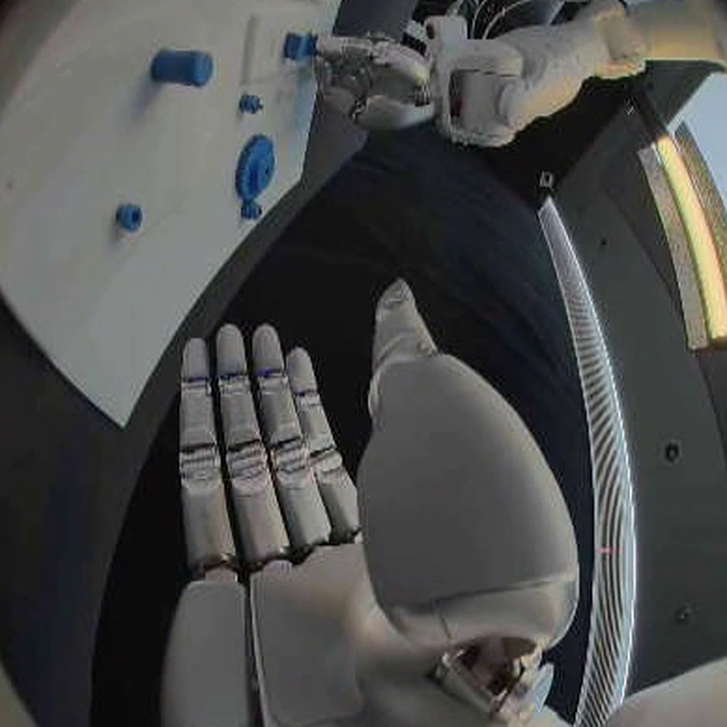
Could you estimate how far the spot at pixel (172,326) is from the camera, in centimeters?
About 21.3 cm.
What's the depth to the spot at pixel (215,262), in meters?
About 0.254 m.
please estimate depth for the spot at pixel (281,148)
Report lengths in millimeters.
About 279 mm.
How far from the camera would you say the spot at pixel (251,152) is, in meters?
About 0.214 m.
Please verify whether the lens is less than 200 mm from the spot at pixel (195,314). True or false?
False.
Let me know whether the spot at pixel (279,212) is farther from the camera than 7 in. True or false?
True.
